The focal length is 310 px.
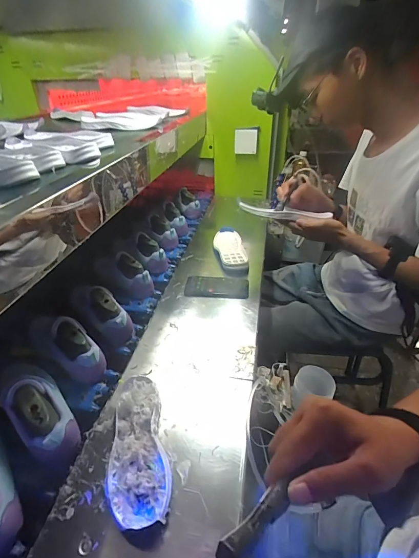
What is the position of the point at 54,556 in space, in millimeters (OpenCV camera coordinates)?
(-180, 323, 365)

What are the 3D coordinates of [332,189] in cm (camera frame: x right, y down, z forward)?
(52.8, -38.3, 134.5)

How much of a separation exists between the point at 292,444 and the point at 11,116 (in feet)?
5.478

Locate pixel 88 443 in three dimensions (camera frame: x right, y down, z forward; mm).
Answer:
(-185, 251, 480)

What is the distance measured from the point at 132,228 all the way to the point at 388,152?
85.6cm

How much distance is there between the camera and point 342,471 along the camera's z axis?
24.2 centimetres

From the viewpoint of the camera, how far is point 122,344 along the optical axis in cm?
69.7

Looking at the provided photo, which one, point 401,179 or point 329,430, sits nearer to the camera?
point 329,430

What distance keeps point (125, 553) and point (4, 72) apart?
1618 mm

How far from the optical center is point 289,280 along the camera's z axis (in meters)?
1.051

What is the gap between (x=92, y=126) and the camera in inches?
35.65

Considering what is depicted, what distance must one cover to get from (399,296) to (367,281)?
0.084 meters

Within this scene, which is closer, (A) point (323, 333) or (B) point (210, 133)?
(A) point (323, 333)

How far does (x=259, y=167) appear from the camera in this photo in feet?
4.326

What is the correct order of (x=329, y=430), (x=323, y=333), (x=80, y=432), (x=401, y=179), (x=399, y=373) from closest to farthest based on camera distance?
(x=329, y=430)
(x=80, y=432)
(x=401, y=179)
(x=323, y=333)
(x=399, y=373)

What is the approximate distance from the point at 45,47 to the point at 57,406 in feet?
4.897

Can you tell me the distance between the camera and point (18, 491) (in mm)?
437

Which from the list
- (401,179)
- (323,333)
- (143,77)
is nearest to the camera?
(401,179)

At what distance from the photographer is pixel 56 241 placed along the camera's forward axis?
1079 millimetres

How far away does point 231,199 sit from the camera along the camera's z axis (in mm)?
1328

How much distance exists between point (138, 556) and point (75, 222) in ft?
3.260

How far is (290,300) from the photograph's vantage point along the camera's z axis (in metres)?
1.046

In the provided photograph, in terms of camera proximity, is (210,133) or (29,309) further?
(210,133)
